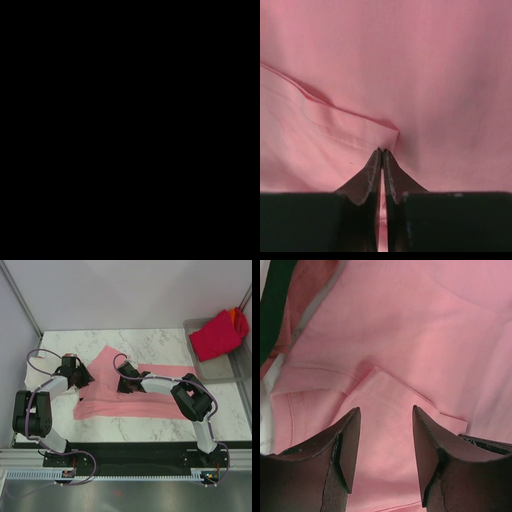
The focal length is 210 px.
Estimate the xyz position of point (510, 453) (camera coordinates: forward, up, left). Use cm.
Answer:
(20.2, -6.7, -12.4)

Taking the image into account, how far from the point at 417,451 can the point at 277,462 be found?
3.89 inches

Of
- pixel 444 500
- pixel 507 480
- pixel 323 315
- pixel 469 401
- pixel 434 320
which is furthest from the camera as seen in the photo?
pixel 469 401

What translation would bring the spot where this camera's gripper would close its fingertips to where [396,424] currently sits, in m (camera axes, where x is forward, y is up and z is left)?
(0.060, -0.020, -0.011)

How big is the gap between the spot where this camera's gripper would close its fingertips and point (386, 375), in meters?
0.046

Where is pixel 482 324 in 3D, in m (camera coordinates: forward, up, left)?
(0.220, 0.066, -0.104)

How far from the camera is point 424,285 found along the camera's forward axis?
0.173 metres

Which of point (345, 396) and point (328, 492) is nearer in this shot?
point (328, 492)

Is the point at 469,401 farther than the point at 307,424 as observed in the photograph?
Yes

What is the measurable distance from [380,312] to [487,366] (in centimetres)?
15.5

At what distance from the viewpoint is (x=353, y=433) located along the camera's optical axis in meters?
0.120

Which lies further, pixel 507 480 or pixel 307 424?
pixel 307 424

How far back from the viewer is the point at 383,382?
185 millimetres

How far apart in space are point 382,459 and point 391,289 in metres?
0.163

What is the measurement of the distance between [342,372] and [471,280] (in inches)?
5.89

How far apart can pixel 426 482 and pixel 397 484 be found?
15.8cm

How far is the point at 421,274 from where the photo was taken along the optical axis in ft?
0.553

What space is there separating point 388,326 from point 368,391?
0.058 metres

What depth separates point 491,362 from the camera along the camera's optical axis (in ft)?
0.811

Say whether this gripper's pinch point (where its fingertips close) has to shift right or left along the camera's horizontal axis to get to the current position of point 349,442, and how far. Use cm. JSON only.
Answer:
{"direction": "left", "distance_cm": 1.9}

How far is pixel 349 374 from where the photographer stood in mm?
169

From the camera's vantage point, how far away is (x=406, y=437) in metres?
0.222

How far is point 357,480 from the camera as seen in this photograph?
210 millimetres

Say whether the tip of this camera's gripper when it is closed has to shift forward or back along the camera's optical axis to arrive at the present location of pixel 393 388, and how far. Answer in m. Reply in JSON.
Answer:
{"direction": "forward", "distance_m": 0.044}

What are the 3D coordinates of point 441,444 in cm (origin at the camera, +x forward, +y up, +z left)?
(8.2, -2.3, -2.2)

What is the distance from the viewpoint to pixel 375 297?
15.5 centimetres

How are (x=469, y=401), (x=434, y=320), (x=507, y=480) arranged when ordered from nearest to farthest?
1. (x=507, y=480)
2. (x=434, y=320)
3. (x=469, y=401)
